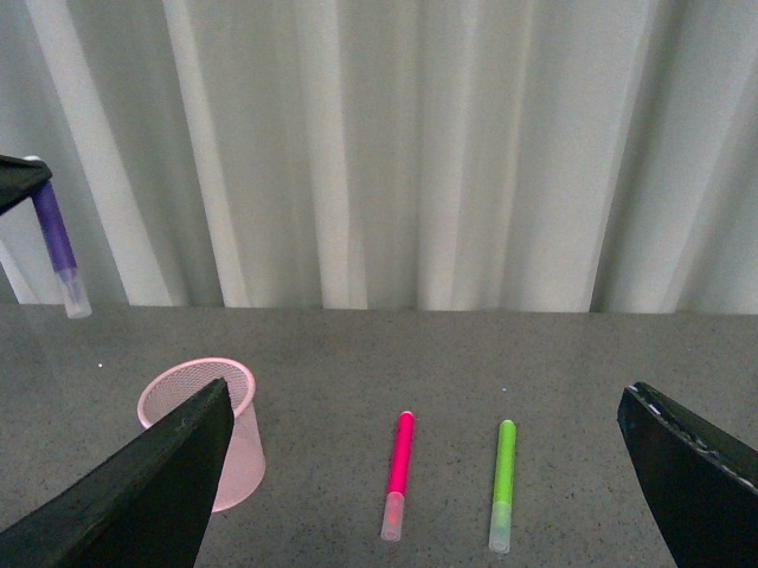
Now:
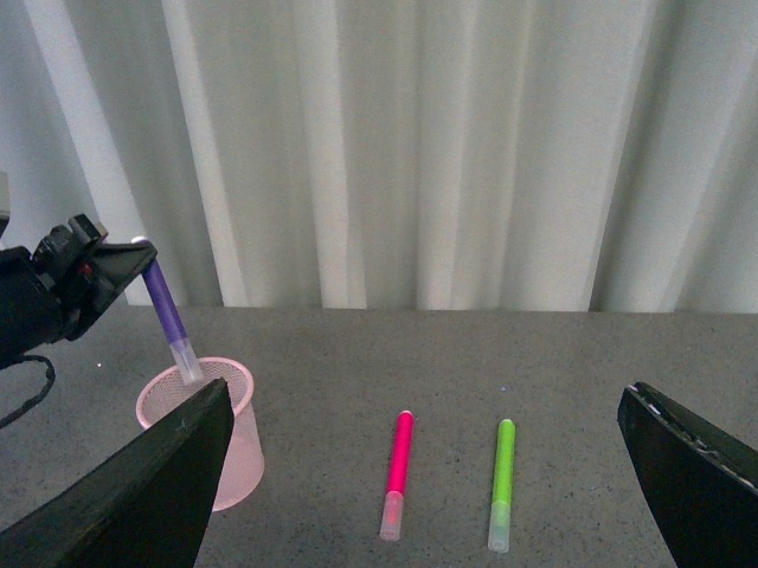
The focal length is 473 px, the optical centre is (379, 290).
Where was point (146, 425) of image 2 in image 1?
[147, 425]
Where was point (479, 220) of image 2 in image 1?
[479, 221]
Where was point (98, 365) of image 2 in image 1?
[99, 365]
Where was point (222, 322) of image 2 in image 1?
[223, 323]
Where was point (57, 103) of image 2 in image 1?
[58, 103]
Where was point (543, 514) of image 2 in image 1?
[543, 515]
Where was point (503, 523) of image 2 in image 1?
[504, 524]
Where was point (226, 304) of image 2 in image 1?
[227, 305]
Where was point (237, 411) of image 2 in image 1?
[238, 411]
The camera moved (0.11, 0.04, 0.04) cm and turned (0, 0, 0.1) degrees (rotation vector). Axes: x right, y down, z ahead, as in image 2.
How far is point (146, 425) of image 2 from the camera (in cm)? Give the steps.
Match in image 1: (147, 425)
Lens distortion: small
With the camera's turn undone = (147, 425) rotated by (0, 0, -0.1) degrees = (147, 425)
Disparity in x = 147 - 146 = 1 px, too small to triangulate
Estimated depth ≈ 30.1 cm
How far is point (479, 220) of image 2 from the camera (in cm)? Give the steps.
Match in image 1: (479, 221)
Lens distortion: small
With the camera's turn undone = (479, 221) rotated by (0, 0, -0.1) degrees = (479, 221)
Disparity in y = 221 - 220 = 1 px, too small to triangulate
Estimated depth ≈ 62.0 cm
